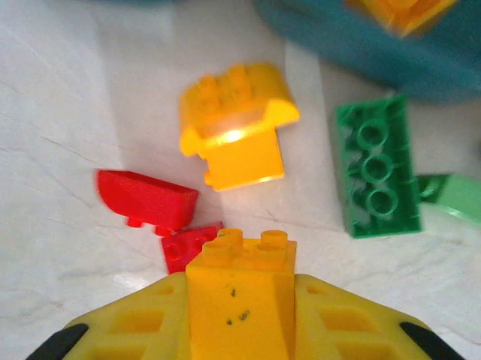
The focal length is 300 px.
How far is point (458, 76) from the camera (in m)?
0.095
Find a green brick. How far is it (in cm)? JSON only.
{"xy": [378, 190], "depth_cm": 13.6}
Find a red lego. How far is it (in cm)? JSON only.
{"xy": [162, 204], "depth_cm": 14.4}
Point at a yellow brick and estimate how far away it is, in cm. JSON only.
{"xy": [239, 277], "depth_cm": 7.9}
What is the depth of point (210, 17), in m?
0.171
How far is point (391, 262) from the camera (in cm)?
15.8
